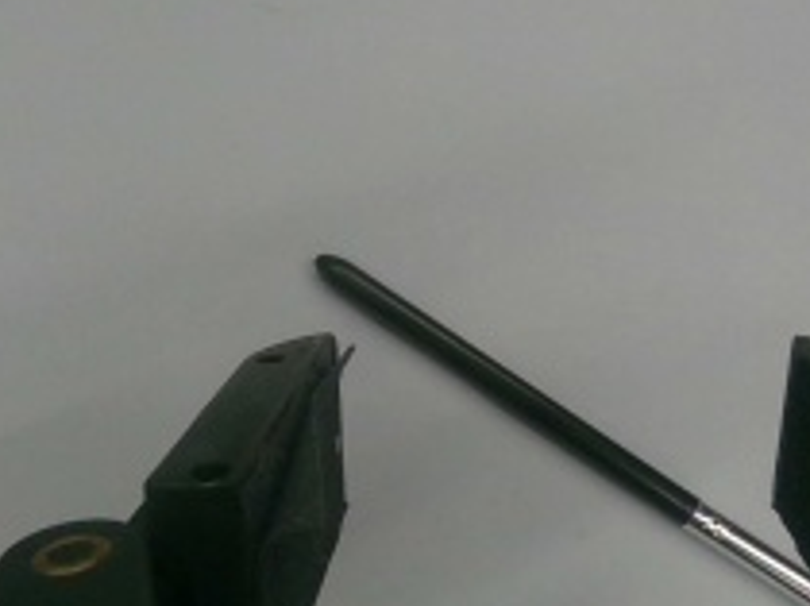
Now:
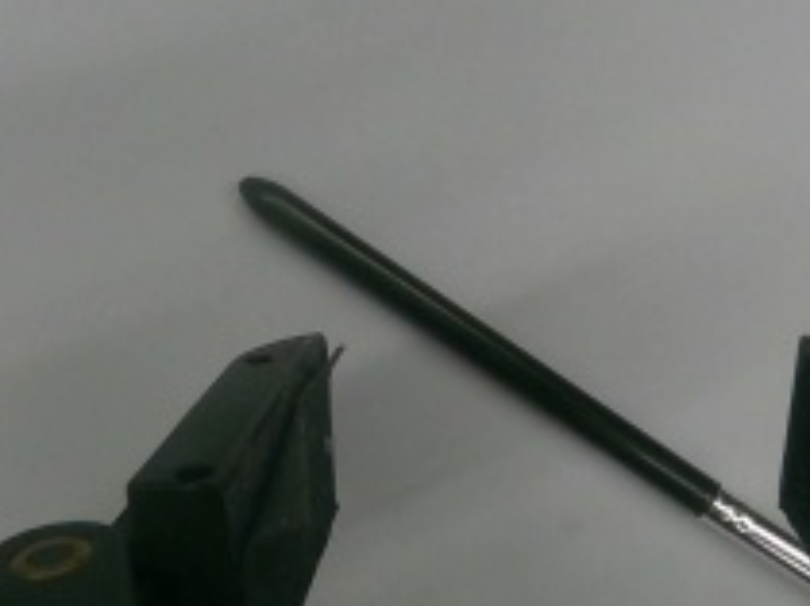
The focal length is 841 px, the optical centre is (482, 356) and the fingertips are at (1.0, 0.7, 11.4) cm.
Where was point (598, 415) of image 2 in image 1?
[592, 437]
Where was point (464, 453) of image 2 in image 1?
[474, 474]
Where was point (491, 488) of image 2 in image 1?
[501, 502]
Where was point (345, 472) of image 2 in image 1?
[357, 479]
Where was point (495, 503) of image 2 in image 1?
[504, 515]
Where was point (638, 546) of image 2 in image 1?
[630, 551]
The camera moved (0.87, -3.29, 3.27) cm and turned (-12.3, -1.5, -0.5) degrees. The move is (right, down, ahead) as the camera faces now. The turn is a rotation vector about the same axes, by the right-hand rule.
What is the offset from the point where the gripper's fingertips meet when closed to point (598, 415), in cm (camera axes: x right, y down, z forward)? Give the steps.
Same point in image 1: (592, 437)
Lens distortion: small
With the camera's turn undone = (592, 437) rotated by (12.3, 1.5, 0.5) degrees = (615, 257)
Shift in y = 257 - 415 = -158 px
Pixels from centre = 257 - 356 = -99 px
Depth = (focal length * move down - pixels from centre * move ahead) / shift = (841 * (-3.29) - (-99) * 3.27) / (-158) = (-2766.89 - (-323.73)) / (-158) = -2443.16 / (-158) = 15.5 cm
Right of the camera = (x - centre x) * depth / focal length = (598 - 482) * 15.5 / 841 = 2.1 cm
Down from the camera = (y - centre y) * depth / focal length = (415 - 356) * 15.5 / 841 = 1.1 cm
From the fingertips = (right, down, depth) - fingertips = (2.1, 1.1, 15.5) - (1.0, 0.7, 11.4) = (1.1, 0.4, 4.1) cm
Between the fingers? no
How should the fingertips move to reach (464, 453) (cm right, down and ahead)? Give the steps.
Same point in image 1: (474, 474)
Lens distortion: small
With the camera's turn undone = (474, 474) rotated by (12.3, 1.5, 0.5) degrees = (496, 293)
Shift in y = 293 - 453 = -160 px
Pixels from centre = 293 - 356 = -63 px
Depth = (focal length * move down - pixels from centre * move ahead) / shift = (841 * (-3.29) - (-63) * 3.27) / (-160) = (-2766.89 - (-206.01)) / (-160) = -2560.88 / (-160) = 16.0 cm
Right of the camera = (x - centre x) * depth / focal length = (464 - 482) * 16.0 / 841 = -0.3 cm
Down from the camera = (y - centre y) * depth / focal length = (453 - 356) * 16.0 / 841 = 1.8 cm
From the fingertips = (right, down, depth) - fingertips = (-0.3, 1.8, 16.0) - (1.0, 0.7, 11.4) = (-1.3, 1.1, 4.6) cm
Between the fingers? no
